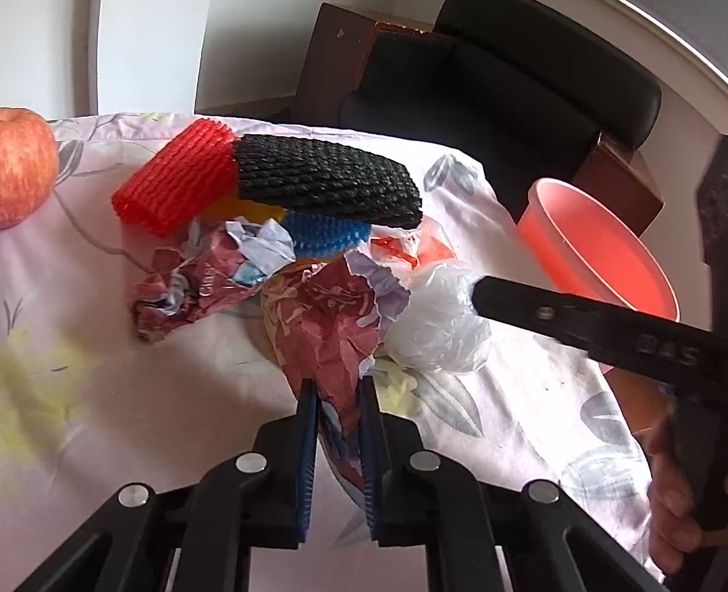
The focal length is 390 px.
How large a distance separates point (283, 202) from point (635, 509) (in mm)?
293

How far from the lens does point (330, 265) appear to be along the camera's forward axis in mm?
139

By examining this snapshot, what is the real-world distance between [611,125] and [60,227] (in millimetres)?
1300

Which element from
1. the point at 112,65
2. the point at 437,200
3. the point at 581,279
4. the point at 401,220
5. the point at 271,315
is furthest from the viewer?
the point at 112,65

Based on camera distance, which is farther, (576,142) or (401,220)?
(576,142)

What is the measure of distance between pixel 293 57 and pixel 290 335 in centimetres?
145.9

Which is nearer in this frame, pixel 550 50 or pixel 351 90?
pixel 351 90

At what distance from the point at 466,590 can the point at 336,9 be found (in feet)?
3.35

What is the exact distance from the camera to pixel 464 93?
1.07m

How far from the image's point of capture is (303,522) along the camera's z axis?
0.07m

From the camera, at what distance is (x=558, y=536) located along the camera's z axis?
0.179 ft

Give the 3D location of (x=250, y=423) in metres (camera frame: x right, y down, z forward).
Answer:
(-0.051, 0.058, 0.162)

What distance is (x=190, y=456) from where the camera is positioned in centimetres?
14.1

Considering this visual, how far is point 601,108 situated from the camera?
919 millimetres

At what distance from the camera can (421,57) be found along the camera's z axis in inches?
37.25

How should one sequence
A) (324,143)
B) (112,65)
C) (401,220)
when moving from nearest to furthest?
(401,220) → (324,143) → (112,65)

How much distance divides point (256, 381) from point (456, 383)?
0.374 ft

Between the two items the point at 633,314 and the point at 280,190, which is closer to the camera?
the point at 633,314

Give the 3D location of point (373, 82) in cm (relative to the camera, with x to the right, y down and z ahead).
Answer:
(3.2, -54.2, 87.5)

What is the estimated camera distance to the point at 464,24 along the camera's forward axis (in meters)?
1.02

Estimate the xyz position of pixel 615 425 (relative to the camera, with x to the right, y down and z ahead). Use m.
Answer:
(0.184, 0.093, 0.224)

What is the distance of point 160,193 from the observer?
18.5 cm

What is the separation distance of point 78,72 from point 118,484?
953 mm
